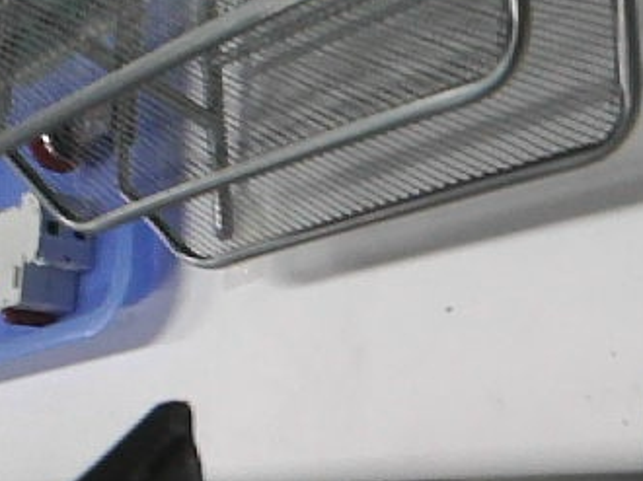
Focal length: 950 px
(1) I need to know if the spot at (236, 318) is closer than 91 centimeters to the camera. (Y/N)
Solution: Y
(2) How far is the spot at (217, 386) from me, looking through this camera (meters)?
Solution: About 0.452 meters from the camera.
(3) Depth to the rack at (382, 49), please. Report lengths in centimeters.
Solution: Depth: 39.3 centimeters.
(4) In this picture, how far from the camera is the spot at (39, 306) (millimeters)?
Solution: Depth: 551 millimeters.
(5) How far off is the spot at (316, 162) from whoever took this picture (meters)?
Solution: Roughly 0.415 meters.
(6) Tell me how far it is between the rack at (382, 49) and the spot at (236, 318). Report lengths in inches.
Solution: Approximately 5.7 inches.
